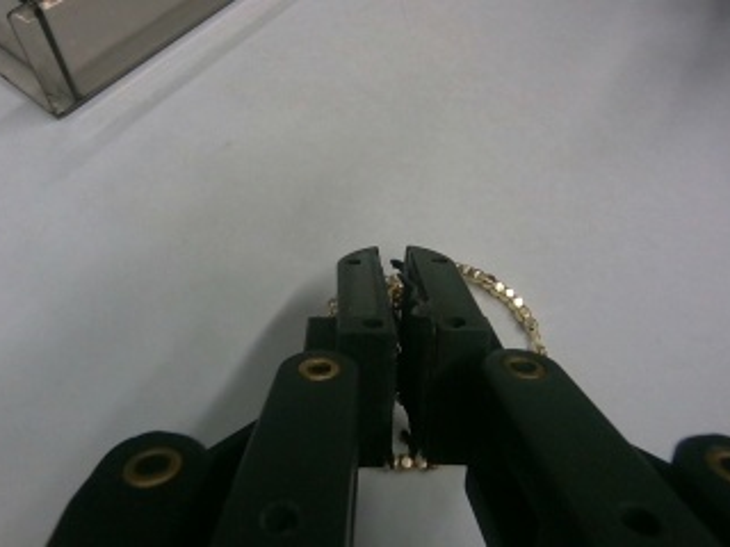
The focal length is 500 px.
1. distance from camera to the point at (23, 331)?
10.1 centimetres
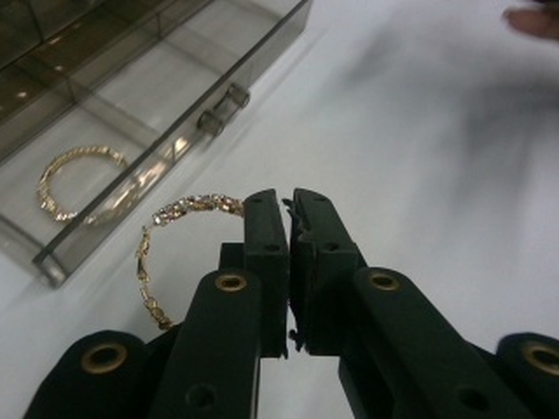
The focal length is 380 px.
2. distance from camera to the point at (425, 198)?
21.0 centimetres
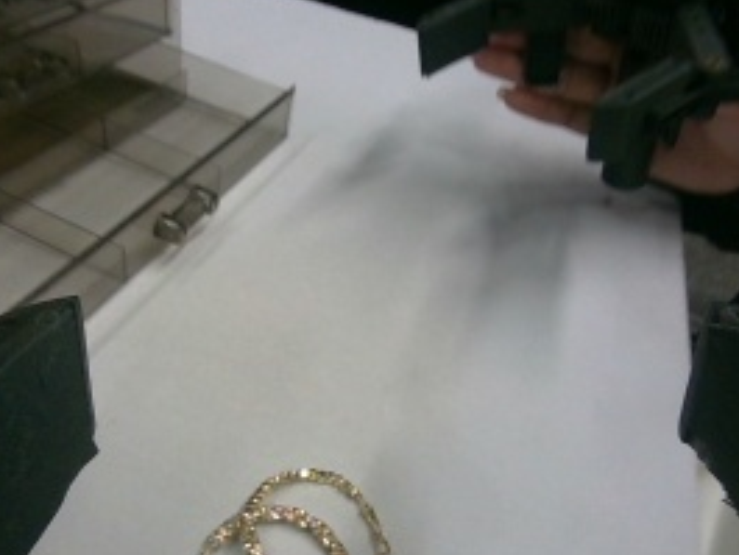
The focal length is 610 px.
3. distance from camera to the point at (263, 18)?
48.1 centimetres
